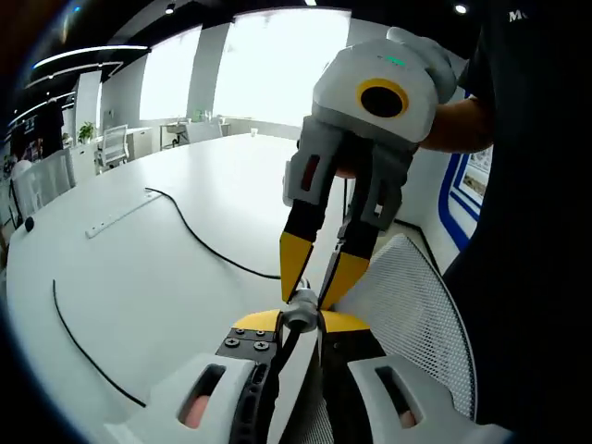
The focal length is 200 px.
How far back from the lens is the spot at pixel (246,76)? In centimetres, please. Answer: 221cm
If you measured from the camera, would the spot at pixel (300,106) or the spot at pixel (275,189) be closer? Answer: the spot at pixel (275,189)
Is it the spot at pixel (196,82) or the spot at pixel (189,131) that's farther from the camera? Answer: the spot at pixel (196,82)
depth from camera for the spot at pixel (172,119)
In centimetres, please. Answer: 280cm
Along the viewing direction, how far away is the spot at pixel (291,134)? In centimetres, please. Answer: 245cm
